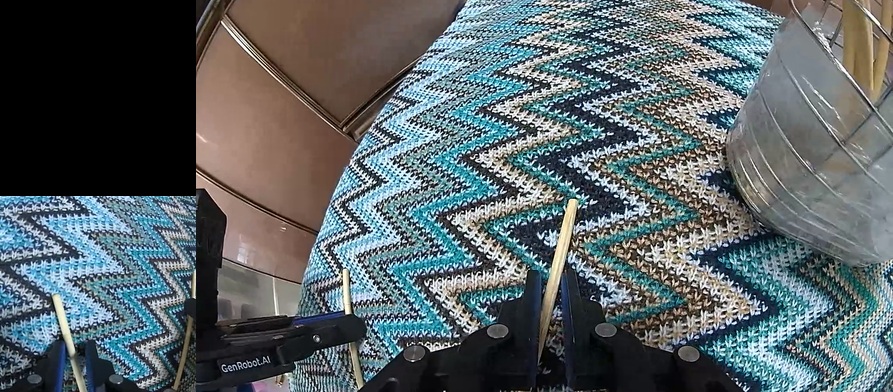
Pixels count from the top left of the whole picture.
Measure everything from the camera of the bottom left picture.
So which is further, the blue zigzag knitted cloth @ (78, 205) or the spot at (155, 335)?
The spot at (155, 335)

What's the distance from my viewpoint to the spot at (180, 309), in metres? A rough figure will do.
0.18 m

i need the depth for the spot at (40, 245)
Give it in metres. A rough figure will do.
0.12 m

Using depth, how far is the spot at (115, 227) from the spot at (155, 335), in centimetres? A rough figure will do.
11 cm

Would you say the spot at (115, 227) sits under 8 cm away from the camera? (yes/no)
No

